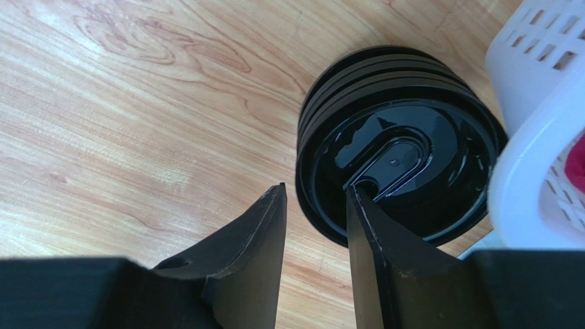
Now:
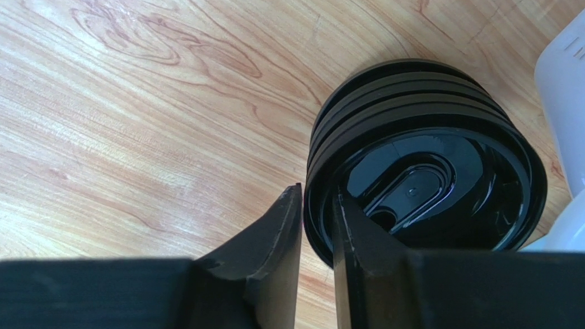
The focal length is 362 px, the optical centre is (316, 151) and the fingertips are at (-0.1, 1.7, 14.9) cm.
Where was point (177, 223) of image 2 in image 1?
[175, 221]
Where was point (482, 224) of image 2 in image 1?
[458, 194]
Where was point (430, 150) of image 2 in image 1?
[408, 124]
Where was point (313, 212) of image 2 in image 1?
[306, 189]
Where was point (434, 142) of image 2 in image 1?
[410, 115]
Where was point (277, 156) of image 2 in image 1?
[268, 147]
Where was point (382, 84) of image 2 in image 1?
[360, 66]
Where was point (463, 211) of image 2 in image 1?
[440, 181]
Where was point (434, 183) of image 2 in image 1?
[413, 155]
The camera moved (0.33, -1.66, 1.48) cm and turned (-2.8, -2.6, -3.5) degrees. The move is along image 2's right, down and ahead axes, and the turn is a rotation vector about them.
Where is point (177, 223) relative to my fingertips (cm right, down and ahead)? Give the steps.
Same point in image 1: (175, 221)
Lens distortion: small
With the camera's turn undone = (175, 221) rotated by (2.8, 2.6, 3.5) degrees = (191, 194)
Parallax in y = 194 - 223 = -29 px
Pixels from centre = 194 - 151 = 43 px
Depth = (focal length × move down - pixels from centre × move ahead) / parallax = (362 × (-1.66) - 43 × 1.48) / (-29) = (-600.92 - 63.64) / (-29) = -664.56 / (-29) = 22.9 cm
Right of the camera = (x - centre x) × depth / focal length = (177 - 316) × 22.9 / 362 = -8.8 cm
Down from the camera = (y - centre y) × depth / focal length = (223 - 151) × 22.9 / 362 = 4.6 cm
Offset = (right, down, depth) - fingertips = (-8.8, 4.6, 22.9) - (-0.1, 1.7, 14.9) = (-8.7, 2.9, 8.0) cm
Between the fingers? no
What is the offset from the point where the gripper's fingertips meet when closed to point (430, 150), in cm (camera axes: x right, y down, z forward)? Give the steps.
Same point in image 1: (408, 124)
Lens distortion: small
With the camera's turn undone = (408, 124) rotated by (2.8, 2.6, 3.5) degrees = (428, 112)
Parallax in y = 112 - 150 = -38 px
Pixels from centre = 112 - 151 = -39 px
Depth = (focal length × move down - pixels from centre × move ahead) / parallax = (362 × (-1.66) - (-39) × 1.48) / (-38) = (-600.92 - (-57.72)) / (-38) = -543.2 / (-38) = 14.3 cm
Right of the camera = (x - centre x) × depth / focal length = (430 - 316) × 14.3 / 362 = 4.5 cm
Down from the camera = (y - centre y) × depth / focal length = (150 - 151) × 14.3 / 362 = 0.0 cm
Offset = (right, down, depth) - fingertips = (4.5, 0.0, 14.3) - (-0.1, 1.7, 14.9) = (4.6, -1.7, -0.6) cm
Between the fingers? maybe
